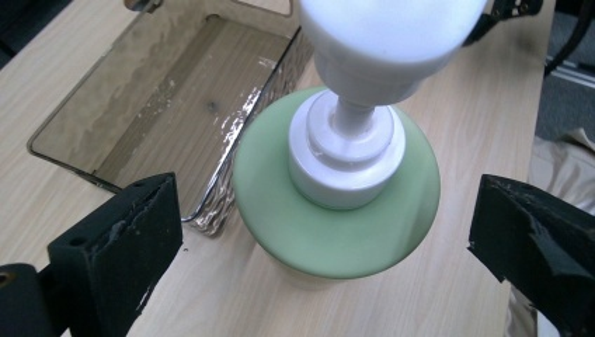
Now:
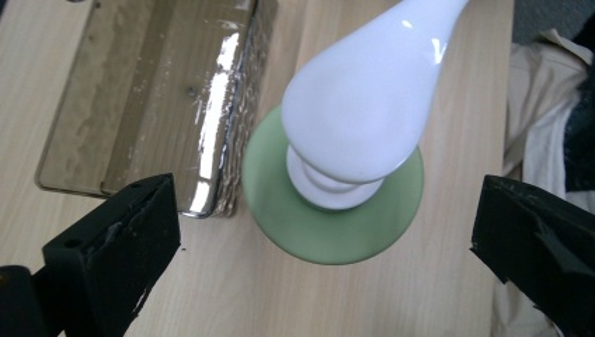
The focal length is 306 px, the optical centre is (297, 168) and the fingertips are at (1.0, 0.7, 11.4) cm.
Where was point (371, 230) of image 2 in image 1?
[373, 239]
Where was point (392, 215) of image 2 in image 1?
[400, 226]
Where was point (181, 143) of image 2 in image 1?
[187, 151]
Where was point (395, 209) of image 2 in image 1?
[401, 224]
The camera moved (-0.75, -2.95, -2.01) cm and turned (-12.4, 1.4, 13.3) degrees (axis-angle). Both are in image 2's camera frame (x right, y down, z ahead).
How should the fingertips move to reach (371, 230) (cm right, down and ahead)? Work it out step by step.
Match in image 1: (373, 239)
Lens distortion: small
With the camera's turn undone = (373, 239) rotated by (12.4, -1.4, -13.3) degrees = (370, 154)
Parallax in y = 154 - 230 = -76 px
Pixels from centre = 154 - 168 = -14 px
Depth = (focal length * move down - pixels from centre * move ahead) / parallax = (306 * (-2.95) - (-14) * (-2.01)) / (-76) = (-902.7 - 28.14) / (-76) = -930.84 / (-76) = 12.2 cm
Right of the camera = (x - centre x) * depth / focal length = (371 - 297) * 12.2 / 306 = 3.0 cm
Down from the camera = (y - centre y) * depth / focal length = (230 - 168) * 12.2 / 306 = 2.5 cm
Offset = (right, down, depth) - fingertips = (3.0, 2.5, 12.2) - (1.0, 0.7, 11.4) = (2.0, 1.8, 0.8) cm
Would closing now pinch that exact spot? no
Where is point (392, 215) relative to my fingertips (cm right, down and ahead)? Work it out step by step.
Match in image 1: (400, 226)
Lens distortion: small
With the camera's turn undone = (400, 226) rotated by (12.4, -1.4, -13.3) degrees = (394, 136)
Parallax in y = 136 - 215 = -79 px
Pixels from centre = 136 - 168 = -32 px
Depth = (focal length * move down - pixels from centre * move ahead) / parallax = (306 * (-2.95) - (-32) * (-2.01)) / (-79) = (-902.7 - 64.32) / (-79) = -967.02 / (-79) = 12.2 cm
Right of the camera = (x - centre x) * depth / focal length = (392 - 297) * 12.2 / 306 = 3.8 cm
Down from the camera = (y - centre y) * depth / focal length = (215 - 168) * 12.2 / 306 = 1.9 cm
Offset = (right, down, depth) - fingertips = (3.8, 1.9, 12.2) - (1.0, 0.7, 11.4) = (2.8, 1.2, 0.8) cm
Would closing now pinch that exact spot? maybe
